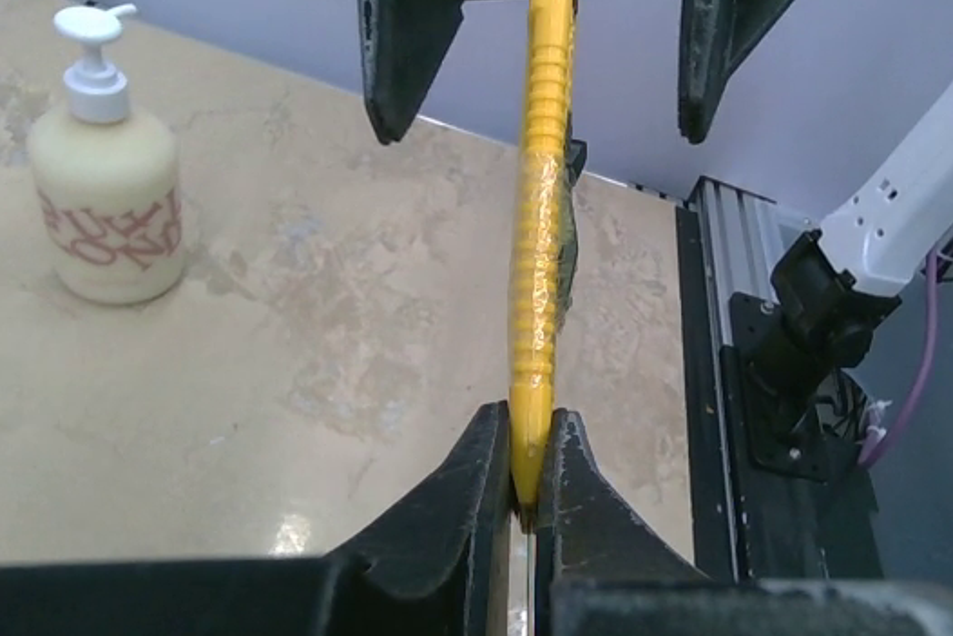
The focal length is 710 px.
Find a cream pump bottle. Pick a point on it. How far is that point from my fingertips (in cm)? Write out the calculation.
Where the fingertips would meet: pixel (530, 421), depth: about 14.8 cm
Cream pump bottle: pixel (105, 167), depth: about 40.1 cm
Ahead = object depth - fingertip depth = 40.1 - 14.8 = 25.3 cm
Right of the fingertips: about -25.8 cm
Down from the fingertips: about -10.3 cm
Straight-line distance = sqrt(ahead^2 + right^2 + down^2) = sqrt(25.3^2 + (-25.8)^2 + (-10.3)^2) = 37.6 cm
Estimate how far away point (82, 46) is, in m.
0.370
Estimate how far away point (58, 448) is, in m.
0.399
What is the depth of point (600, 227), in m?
0.719
